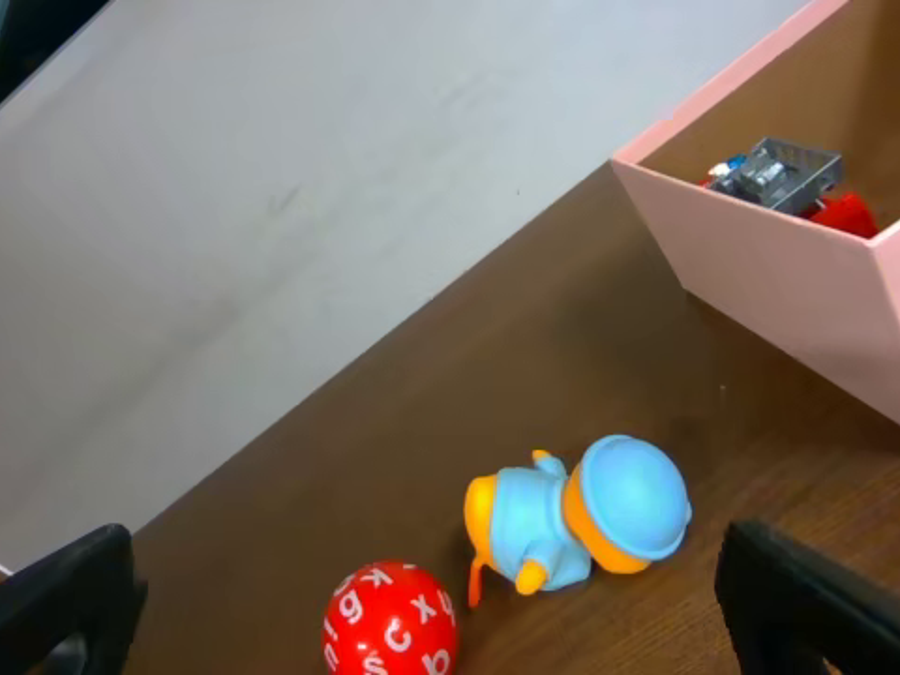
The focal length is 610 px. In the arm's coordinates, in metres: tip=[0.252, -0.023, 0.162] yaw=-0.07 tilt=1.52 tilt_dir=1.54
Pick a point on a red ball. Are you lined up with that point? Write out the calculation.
Red ball: pixel (389, 634)
Where the gripper would land if lowered straight down: below the image
Offset right in the image ~ -0.112 m
Offset up in the image ~ 0.097 m
Image right, in the arm's axes = (cos(yaw), sin(yaw)) = (cos(-0.07), sin(-0.07)) = (0.998, -0.070)
Image up, in the arm's axes = (-sin(yaw), cos(yaw)) = (0.070, 0.998)
Move = offset right * image right + offset up * image up = -0.112 * (0.998, -0.070) + 0.097 * (0.070, 0.998) = (-0.105, 0.105) m
Goal = tip + move = (0.252, -0.023) + (-0.105, 0.105) = (0.147, 0.082) m
Length of the move = sqrt((-0.105)**2 + 0.105**2) = 0.148 m
Lined up (within 0.02 m)? 0.148 >= 0.02, so no
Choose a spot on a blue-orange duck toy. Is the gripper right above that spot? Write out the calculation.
Blue-orange duck toy: pixel (552, 518)
Where the gripper would land if lowered straight down: below the image
Offset right in the image ~ -0.034 m
Offset up in the image ~ 0.134 m
Image right, in the arm's axes = (cos(yaw), sin(yaw)) = (cos(-0.07), sin(-0.07)) = (0.998, -0.070)
Image up, in the arm's axes = (-sin(yaw), cos(yaw)) = (0.070, 0.998)
Move = offset right * image right + offset up * image up = -0.034 * (0.998, -0.070) + 0.134 * (0.070, 0.998) = (-0.025, 0.136) m
Goal = tip + move = (0.252, -0.023) + (-0.025, 0.136) = (0.227, 0.113) m
Length of the move = sqrt((-0.025)**2 + 0.136**2) = 0.138 m
Lined up (within 0.02 m)? 0.138 >= 0.02, so no
